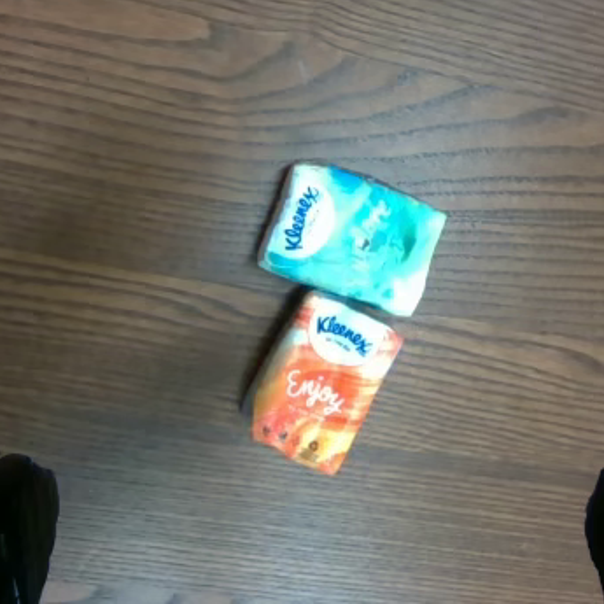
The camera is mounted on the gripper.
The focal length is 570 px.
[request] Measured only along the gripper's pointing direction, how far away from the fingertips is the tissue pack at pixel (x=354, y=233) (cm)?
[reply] 17.2 cm
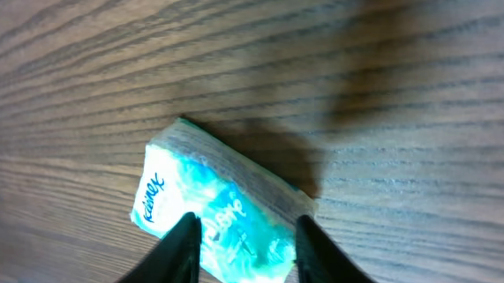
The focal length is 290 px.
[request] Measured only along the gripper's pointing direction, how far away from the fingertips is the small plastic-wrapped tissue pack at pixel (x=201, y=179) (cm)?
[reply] 1.7 cm
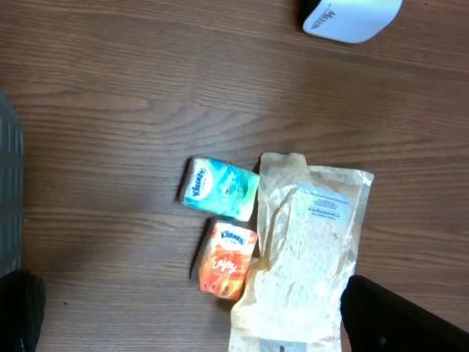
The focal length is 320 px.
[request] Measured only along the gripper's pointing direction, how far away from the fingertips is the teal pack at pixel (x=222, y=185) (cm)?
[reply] 22.0 cm
